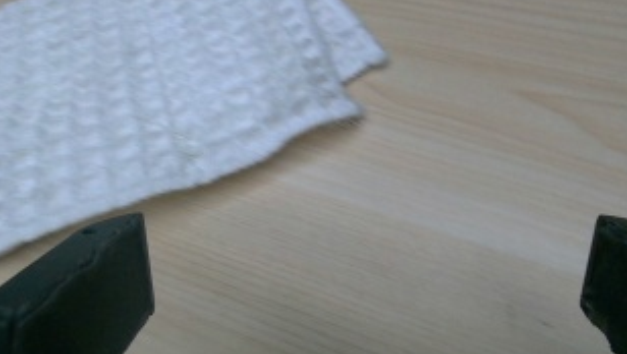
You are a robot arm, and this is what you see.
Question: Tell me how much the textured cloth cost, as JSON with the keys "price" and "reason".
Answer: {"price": null, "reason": "The price can't be told from the photo."}

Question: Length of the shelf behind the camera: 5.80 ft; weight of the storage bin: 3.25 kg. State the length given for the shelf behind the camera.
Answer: 5.80 ft

Question: what's the real distance the towel @ column 98, row 106 to the surface at column 82, row 338
Report lengths in cm. Answer in JSON.
Answer: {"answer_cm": 15.1}

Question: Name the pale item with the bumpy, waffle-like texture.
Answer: A cloth or towel

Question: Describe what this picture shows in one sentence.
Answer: A white, textured cloth lies on a light wooden surface, with two dark gripper fingers visible at the lower left and right edges.

